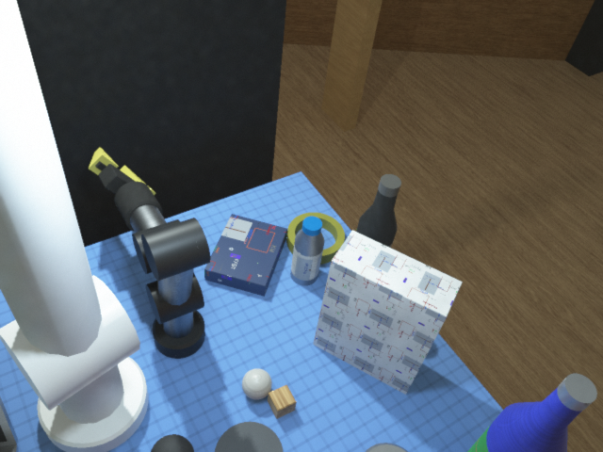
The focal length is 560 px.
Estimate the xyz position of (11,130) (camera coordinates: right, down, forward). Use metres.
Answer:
(-0.195, -0.064, 0.380)

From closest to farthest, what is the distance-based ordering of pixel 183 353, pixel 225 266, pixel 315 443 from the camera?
pixel 315 443, pixel 183 353, pixel 225 266

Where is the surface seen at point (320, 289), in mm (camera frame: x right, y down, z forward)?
(32, 107, 949)

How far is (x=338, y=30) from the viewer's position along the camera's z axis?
2439 mm

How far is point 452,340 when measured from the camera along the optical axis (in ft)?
6.46

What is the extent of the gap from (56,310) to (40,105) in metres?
0.22

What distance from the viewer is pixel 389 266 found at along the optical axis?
72.3cm

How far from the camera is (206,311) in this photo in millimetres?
899

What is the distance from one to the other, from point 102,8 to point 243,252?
42.9 cm

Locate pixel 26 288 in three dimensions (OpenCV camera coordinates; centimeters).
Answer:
(-24.3, 5.5, 50.0)

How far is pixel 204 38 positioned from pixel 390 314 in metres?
0.56

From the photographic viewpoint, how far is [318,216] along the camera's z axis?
1.03m

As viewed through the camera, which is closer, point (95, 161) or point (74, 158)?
point (95, 161)

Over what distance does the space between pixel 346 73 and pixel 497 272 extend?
106.8cm

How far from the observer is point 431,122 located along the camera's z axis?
9.183 ft

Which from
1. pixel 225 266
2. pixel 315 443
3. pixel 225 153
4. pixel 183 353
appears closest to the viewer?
pixel 315 443

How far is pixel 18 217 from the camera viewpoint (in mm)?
433

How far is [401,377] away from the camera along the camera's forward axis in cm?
81.1

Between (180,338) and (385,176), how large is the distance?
0.38 m

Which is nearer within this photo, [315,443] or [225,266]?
[315,443]

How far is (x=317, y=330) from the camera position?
2.766ft

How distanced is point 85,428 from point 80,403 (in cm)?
6.0
